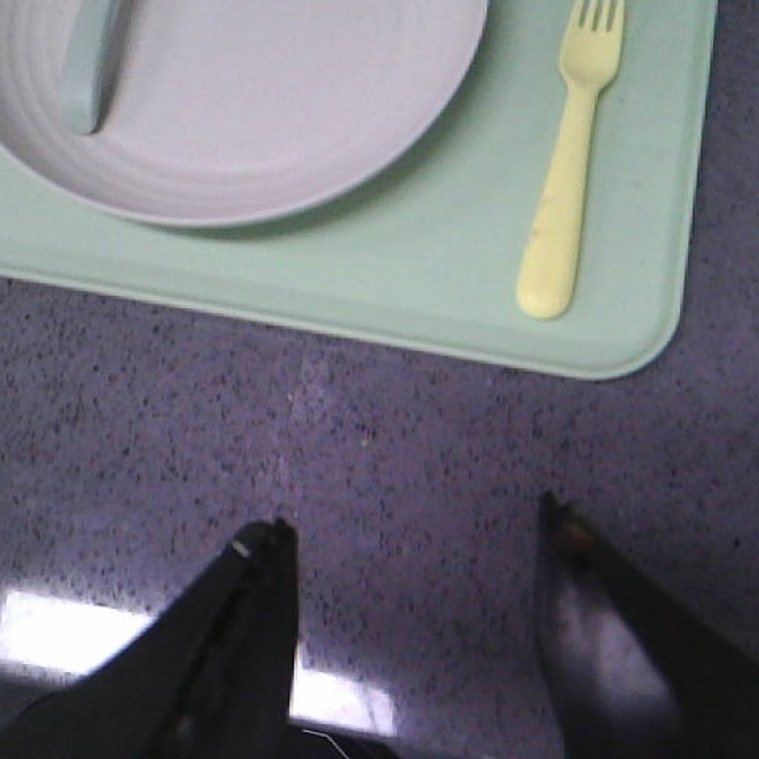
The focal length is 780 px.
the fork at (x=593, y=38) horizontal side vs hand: right
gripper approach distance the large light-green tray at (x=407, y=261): 217 millimeters
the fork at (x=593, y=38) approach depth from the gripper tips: 272 millimeters
